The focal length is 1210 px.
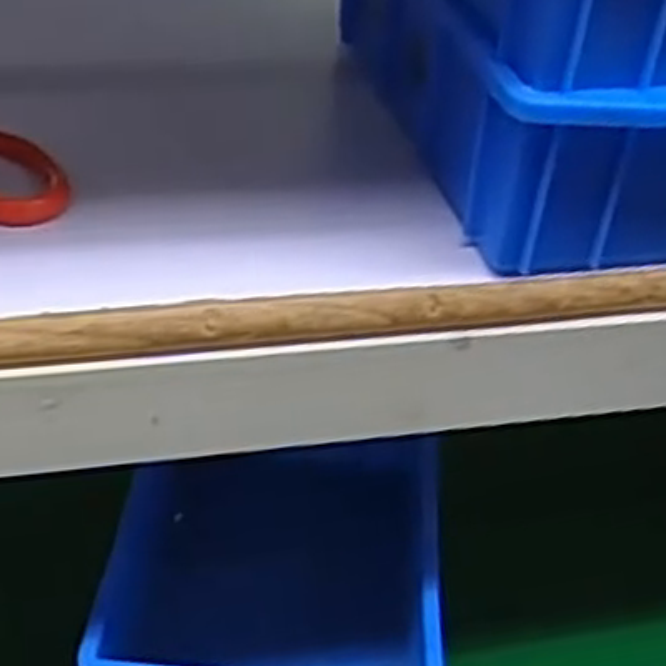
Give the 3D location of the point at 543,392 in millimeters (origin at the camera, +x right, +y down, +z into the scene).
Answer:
(66, 18, 379)

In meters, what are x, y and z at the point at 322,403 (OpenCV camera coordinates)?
(-0.003, 0.021, 0.361)

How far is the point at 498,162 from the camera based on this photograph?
1.143 feet

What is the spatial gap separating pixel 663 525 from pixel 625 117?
1.079ft

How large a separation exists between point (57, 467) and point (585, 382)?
16.5cm

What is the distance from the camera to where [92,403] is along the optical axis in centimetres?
34.8

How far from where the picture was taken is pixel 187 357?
0.343 metres

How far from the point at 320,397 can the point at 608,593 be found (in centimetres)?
30.7

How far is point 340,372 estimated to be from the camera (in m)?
0.359

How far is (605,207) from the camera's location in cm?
35.3

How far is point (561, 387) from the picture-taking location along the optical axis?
381mm

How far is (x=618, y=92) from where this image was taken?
0.326 meters

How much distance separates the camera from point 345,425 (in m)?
0.363

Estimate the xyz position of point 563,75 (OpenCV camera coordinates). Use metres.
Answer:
(0.061, -0.068, 0.318)

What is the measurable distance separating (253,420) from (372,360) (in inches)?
1.55

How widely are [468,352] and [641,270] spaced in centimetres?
6.0

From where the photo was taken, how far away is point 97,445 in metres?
0.355
